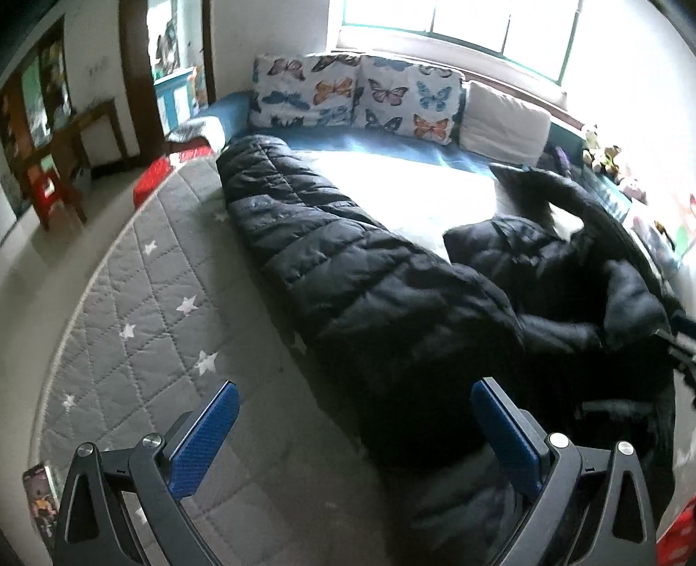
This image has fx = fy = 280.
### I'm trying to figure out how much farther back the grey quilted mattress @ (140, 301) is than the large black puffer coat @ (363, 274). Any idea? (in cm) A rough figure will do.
7

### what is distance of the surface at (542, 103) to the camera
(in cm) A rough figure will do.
146

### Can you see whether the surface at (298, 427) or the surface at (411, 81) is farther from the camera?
surface at (411, 81)

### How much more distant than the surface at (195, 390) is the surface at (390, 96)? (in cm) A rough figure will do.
108

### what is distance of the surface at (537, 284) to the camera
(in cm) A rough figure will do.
25

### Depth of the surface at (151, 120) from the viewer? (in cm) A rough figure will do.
161

